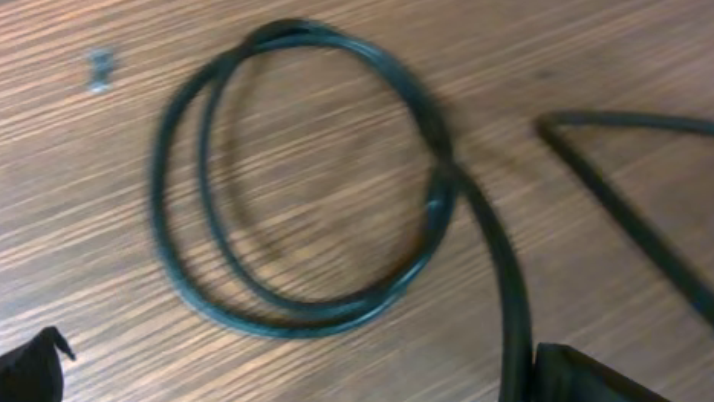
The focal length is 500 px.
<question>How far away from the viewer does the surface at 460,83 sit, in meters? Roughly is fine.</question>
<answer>about 0.22 meters</answer>
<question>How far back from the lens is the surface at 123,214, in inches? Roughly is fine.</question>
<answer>about 7 inches</answer>
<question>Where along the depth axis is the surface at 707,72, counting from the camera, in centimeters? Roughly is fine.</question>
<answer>about 25 centimeters</answer>
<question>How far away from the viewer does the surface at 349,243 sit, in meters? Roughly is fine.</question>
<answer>about 0.19 meters</answer>
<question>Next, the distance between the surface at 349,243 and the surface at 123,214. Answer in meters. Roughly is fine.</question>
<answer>about 0.09 meters</answer>
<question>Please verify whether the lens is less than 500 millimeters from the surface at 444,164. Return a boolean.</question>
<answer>true</answer>
